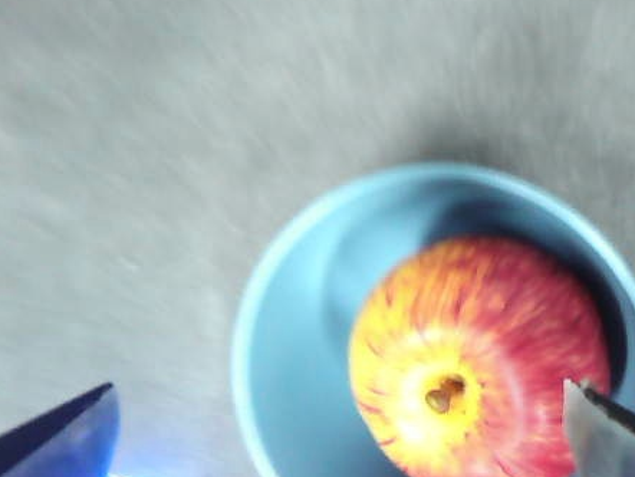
Does the surface at (397, 469) fall at a range of less than 30 cm from the camera? Format: JSON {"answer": true}
Tell which is farther away: the surface at (262, 391) or the surface at (625, 306). Format: JSON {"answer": "surface at (262, 391)"}
how far away is the surface at (510, 318) from the camera in this shot
[cm] Format: JSON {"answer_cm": 15.8}
what is distance of the surface at (440, 326) to the camera
[cm] Format: JSON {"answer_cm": 16.5}
How far is the surface at (440, 326) to the surface at (230, 135), in cm? Format: JSON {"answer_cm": 13.3}
